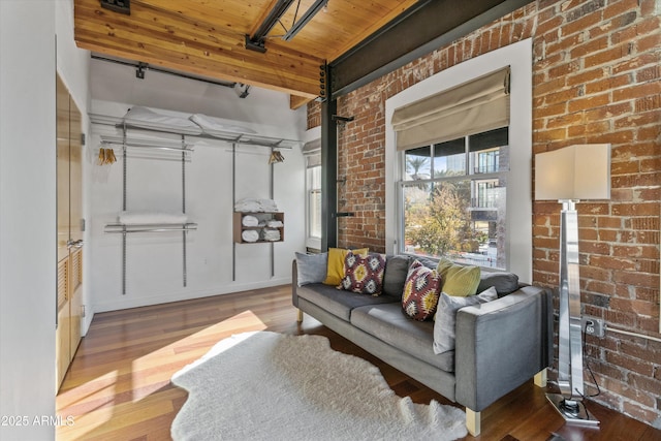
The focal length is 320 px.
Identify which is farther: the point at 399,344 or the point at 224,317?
the point at 224,317

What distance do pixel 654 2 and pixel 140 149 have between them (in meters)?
4.84

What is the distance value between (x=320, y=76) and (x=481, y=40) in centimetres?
186

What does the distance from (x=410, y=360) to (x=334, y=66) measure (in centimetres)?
332

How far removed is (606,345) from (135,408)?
9.76ft

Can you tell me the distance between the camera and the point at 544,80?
2236 millimetres

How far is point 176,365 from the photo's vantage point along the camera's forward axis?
8.47ft

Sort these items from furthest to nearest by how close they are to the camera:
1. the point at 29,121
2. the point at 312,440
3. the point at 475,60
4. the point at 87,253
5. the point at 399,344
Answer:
the point at 87,253 > the point at 475,60 > the point at 399,344 > the point at 312,440 > the point at 29,121

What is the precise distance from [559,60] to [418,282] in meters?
1.80

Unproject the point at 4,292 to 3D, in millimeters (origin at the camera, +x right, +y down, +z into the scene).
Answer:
(-705, 156, 691)

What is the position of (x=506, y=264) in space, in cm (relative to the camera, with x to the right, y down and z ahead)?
(138, 35, 250)

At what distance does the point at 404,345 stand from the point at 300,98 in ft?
13.8

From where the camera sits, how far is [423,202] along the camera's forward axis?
3.30 metres

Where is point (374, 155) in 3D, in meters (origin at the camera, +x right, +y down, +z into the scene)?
(0.52, -0.77, 3.80)

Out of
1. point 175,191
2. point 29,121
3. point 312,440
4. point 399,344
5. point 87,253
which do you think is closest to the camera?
point 29,121

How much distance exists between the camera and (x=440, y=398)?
83.2 inches

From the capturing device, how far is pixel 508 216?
8.11 feet

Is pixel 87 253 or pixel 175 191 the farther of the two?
pixel 175 191

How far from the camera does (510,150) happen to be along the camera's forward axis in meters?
2.44

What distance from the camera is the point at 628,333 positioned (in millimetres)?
1875

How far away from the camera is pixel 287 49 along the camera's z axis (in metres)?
3.59

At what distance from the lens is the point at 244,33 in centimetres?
328

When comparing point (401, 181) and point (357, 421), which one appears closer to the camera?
point (357, 421)
